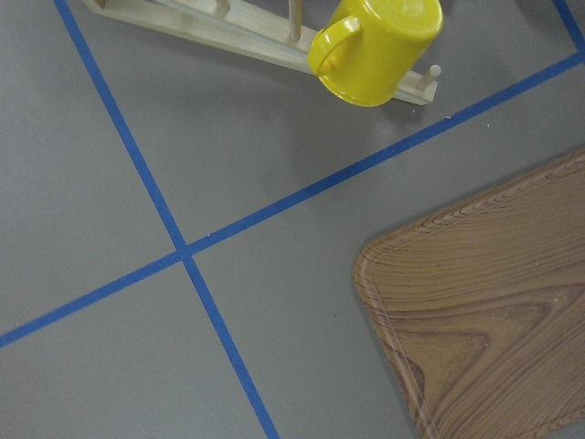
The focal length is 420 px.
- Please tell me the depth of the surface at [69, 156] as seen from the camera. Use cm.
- approx. 37.8 centimetres
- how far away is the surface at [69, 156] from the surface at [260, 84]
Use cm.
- approx. 18.2 centimetres
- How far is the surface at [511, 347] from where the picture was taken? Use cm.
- approx. 36.3 centimetres
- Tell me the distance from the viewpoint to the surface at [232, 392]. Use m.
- approx. 0.378 metres
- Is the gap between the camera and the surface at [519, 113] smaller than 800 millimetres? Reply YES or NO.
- YES
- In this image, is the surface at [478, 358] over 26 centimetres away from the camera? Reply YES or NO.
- YES
